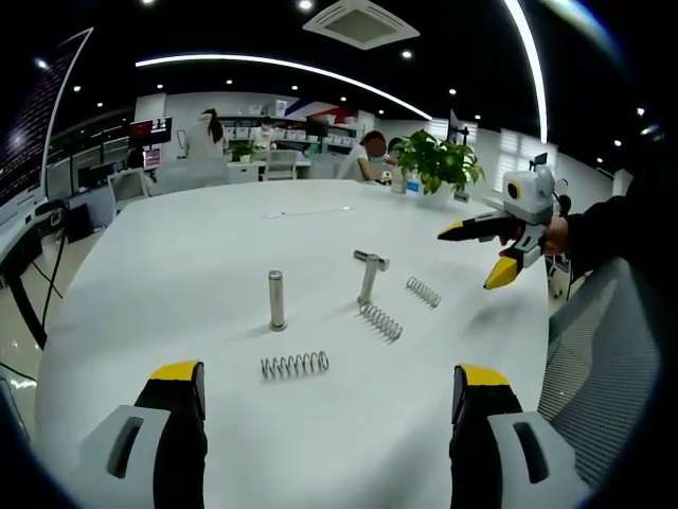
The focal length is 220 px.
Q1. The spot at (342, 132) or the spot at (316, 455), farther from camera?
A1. spot at (342, 132)

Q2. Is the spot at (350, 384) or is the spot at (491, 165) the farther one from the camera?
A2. spot at (491, 165)

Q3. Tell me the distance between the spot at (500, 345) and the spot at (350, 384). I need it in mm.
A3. 184

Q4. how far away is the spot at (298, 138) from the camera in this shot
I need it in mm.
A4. 4870

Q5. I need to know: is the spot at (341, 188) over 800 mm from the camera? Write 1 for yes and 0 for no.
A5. 1

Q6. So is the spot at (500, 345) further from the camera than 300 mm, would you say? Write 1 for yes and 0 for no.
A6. 0

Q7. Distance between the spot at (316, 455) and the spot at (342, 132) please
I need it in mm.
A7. 6586

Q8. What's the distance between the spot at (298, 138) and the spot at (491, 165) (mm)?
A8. 4726

